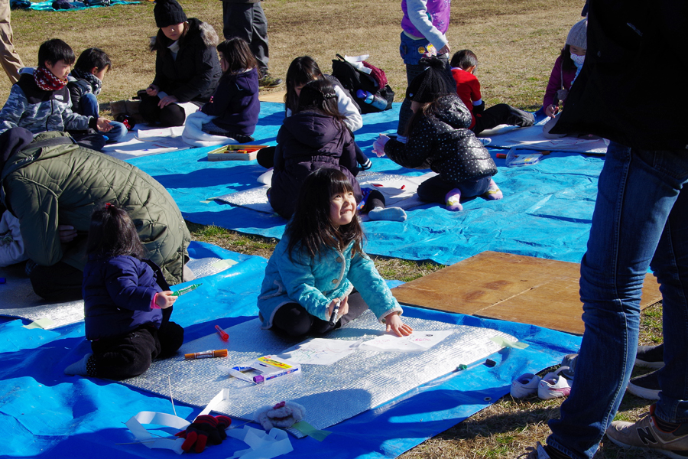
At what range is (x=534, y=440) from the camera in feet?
7.16

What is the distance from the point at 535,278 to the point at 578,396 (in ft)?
5.79

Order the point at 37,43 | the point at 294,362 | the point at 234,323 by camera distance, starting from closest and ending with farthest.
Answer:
the point at 294,362, the point at 234,323, the point at 37,43

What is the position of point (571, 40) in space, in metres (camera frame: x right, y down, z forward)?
(2.12, -1.76, 6.22)

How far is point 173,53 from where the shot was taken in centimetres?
754

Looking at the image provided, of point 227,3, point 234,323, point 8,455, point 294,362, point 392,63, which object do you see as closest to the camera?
point 8,455

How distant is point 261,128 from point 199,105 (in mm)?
779

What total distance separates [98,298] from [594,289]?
194 centimetres

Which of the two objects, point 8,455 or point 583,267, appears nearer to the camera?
point 583,267

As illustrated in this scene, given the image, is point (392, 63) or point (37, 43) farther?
point (37, 43)

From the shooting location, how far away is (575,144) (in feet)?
20.4

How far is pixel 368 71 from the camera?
8133mm

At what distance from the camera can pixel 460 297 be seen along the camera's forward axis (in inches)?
131

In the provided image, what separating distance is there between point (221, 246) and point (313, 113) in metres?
1.10

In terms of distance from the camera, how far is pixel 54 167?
11.4 ft

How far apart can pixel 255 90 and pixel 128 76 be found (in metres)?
6.09

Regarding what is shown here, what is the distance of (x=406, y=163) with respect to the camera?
5086 mm

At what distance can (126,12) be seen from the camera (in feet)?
62.8

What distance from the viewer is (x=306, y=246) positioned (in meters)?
2.85

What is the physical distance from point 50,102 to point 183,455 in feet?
14.7

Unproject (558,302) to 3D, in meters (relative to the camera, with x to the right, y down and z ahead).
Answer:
(1.02, 0.35, 3.18)

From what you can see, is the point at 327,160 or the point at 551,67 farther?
the point at 551,67

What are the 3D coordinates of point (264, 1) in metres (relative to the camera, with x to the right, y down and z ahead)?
(-2.65, -7.64, 22.38)
